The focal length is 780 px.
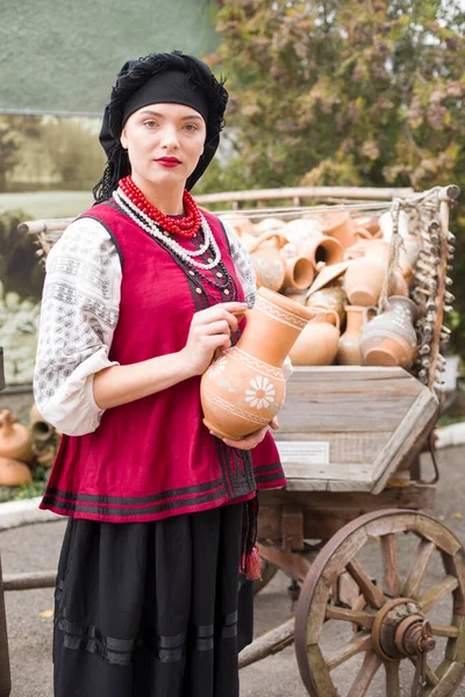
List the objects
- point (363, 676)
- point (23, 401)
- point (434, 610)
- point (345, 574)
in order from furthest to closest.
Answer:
point (23, 401) → point (434, 610) → point (345, 574) → point (363, 676)

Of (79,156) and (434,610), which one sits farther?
(79,156)

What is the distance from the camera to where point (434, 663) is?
9.34 feet

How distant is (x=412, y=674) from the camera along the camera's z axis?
2.77m

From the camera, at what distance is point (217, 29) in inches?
221

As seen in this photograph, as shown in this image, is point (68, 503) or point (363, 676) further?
point (363, 676)

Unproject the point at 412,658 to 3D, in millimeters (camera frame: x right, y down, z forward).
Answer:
(539, 930, 2328)

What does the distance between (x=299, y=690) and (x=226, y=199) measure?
265 cm

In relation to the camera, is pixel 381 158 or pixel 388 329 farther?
pixel 381 158

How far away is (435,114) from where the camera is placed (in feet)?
17.7

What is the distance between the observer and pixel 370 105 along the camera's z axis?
587cm

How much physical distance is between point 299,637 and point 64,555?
31.8 inches

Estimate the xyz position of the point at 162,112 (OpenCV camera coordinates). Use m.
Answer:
(-0.14, -0.47, 1.55)

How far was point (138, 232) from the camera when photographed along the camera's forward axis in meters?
1.55

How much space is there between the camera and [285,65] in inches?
228

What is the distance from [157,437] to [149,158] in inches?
22.2

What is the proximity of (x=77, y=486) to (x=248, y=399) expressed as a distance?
0.42m

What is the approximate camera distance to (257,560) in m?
1.86

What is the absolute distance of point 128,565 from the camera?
154 cm

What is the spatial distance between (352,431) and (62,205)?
3602mm

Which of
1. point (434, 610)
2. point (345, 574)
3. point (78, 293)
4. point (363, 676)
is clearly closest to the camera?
point (78, 293)

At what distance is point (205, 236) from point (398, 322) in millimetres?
1174

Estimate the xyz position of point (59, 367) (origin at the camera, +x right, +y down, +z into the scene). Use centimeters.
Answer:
(-32, 4, 146)
